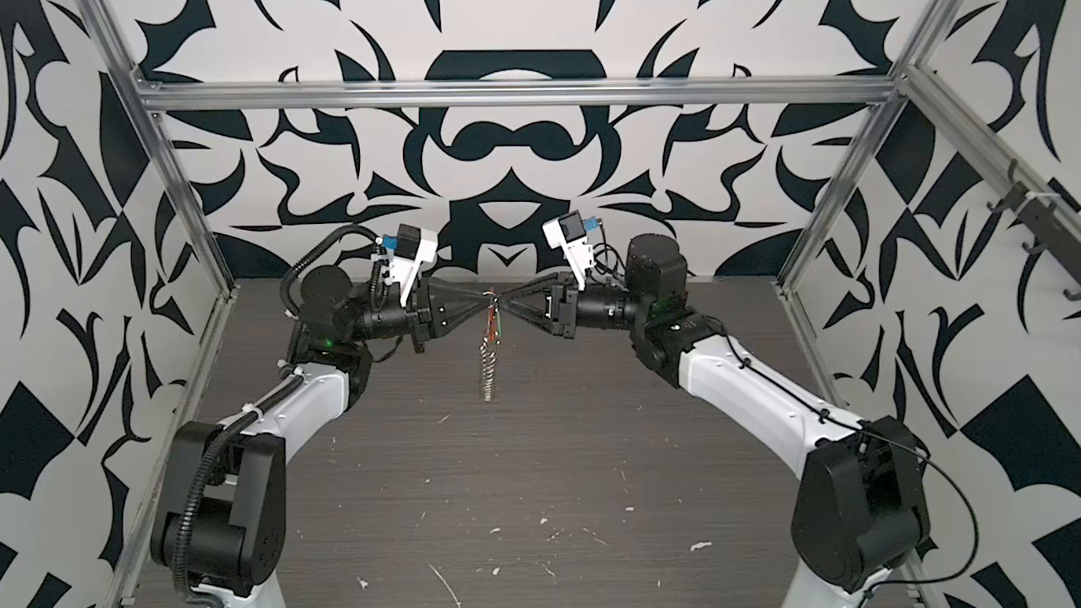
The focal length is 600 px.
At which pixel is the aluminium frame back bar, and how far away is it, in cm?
(142, 86), 93.8 cm
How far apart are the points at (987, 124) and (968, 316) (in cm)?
25.8
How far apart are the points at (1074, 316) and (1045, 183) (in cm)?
16.5
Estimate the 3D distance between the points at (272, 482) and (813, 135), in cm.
105.2
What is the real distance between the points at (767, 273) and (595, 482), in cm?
66.1
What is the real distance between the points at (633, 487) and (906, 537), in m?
0.466
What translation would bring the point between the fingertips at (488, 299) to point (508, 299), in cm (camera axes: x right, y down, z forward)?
2.6, 0.0, -0.5
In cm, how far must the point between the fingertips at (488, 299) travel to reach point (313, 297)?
21.7
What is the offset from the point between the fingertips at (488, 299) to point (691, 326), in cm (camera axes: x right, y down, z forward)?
22.9, 3.6, -8.7
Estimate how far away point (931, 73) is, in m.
0.900
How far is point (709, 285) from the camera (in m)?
1.266
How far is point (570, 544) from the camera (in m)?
0.895
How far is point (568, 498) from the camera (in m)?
0.938
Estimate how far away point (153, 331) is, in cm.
100.9
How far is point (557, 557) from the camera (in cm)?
88.0
